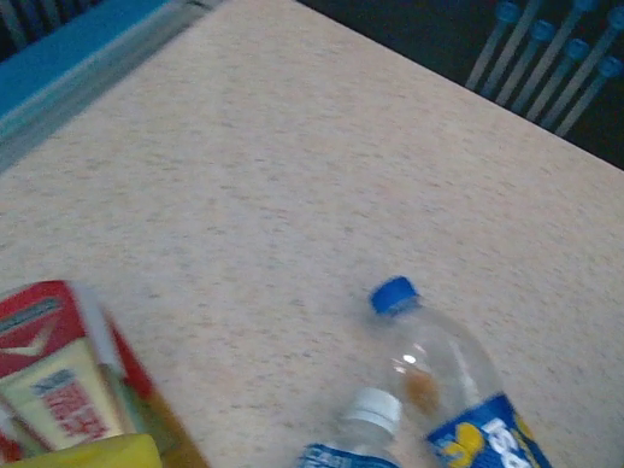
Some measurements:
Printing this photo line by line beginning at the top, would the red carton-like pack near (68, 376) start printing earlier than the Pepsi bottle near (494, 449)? yes
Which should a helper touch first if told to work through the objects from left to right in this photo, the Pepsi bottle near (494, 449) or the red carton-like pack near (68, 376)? the red carton-like pack
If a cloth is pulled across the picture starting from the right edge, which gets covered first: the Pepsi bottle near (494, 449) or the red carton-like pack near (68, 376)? the Pepsi bottle
